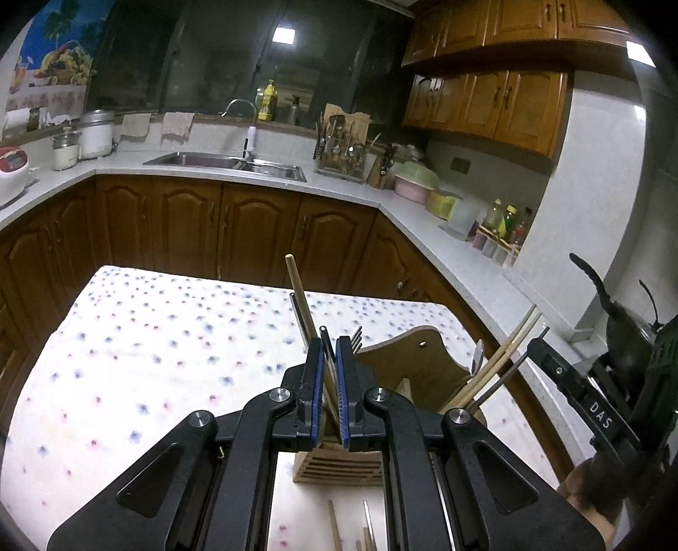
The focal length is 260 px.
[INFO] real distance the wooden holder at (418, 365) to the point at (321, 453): 104 millimeters
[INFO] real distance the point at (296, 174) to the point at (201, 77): 1072 millimeters
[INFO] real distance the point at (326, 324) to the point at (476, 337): 380 millimeters
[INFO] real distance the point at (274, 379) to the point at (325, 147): 1320 millimeters
